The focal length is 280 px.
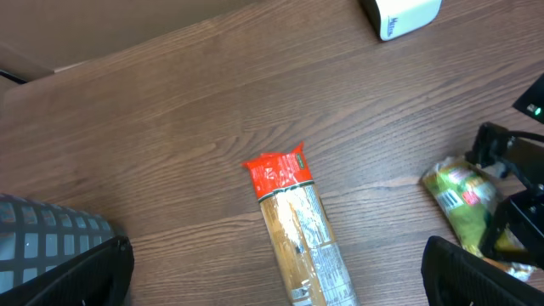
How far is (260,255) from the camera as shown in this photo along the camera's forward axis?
389 mm

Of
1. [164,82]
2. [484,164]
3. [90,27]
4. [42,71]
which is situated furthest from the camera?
[42,71]

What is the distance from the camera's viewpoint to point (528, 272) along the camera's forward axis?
0.301 m

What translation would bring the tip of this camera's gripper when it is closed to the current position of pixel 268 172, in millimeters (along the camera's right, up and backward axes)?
(-6, 9, -283)

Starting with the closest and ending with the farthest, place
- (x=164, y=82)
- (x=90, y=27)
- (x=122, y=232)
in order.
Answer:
1. (x=122, y=232)
2. (x=164, y=82)
3. (x=90, y=27)

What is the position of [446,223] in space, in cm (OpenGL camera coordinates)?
(22.0, -8.9, -34.7)

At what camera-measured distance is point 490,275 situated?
0.211 ft

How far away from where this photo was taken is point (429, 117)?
15.26 inches

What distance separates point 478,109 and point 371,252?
0.809 feet

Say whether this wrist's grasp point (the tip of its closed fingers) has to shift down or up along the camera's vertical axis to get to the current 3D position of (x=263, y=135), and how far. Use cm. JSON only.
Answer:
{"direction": "up", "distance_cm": 6.3}

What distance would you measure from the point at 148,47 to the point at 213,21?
0.143 m

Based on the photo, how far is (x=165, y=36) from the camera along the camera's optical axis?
0.547 m

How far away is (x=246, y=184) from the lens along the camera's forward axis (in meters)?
0.422

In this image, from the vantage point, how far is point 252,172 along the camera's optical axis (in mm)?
393

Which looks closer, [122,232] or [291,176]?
[291,176]

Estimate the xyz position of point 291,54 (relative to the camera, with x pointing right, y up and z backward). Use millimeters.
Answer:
(31, 168, -468)

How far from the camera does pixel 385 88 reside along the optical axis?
41.4 centimetres

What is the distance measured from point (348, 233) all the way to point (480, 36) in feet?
1.148

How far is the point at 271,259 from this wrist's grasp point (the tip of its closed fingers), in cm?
31.0

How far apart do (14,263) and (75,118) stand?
0.364 metres

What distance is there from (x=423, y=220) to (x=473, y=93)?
0.637 ft

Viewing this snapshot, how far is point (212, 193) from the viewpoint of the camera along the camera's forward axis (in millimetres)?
431

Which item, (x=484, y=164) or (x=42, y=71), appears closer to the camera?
(x=484, y=164)

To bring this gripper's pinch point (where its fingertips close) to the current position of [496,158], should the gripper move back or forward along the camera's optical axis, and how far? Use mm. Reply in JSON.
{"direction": "forward", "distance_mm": 175}

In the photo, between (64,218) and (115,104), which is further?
(115,104)

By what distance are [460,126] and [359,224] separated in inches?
7.61

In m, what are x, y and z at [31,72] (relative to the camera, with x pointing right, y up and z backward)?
(-0.582, 0.195, -0.656)
